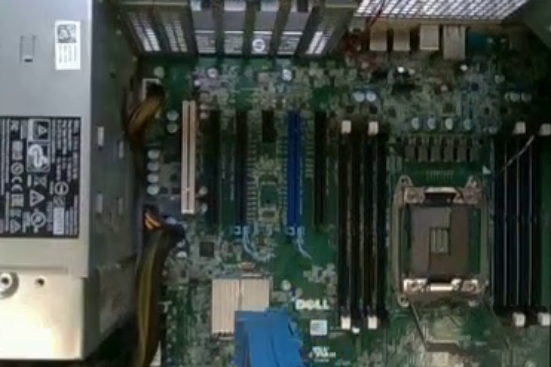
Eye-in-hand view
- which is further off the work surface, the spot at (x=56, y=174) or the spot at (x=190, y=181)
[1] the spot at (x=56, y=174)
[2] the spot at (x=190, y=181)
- 1
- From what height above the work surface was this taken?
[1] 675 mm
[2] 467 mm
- 2
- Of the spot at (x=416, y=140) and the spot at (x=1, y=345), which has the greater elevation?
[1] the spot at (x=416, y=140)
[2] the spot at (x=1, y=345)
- 2
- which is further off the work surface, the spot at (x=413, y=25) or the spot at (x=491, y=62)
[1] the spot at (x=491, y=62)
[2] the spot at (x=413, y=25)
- 2
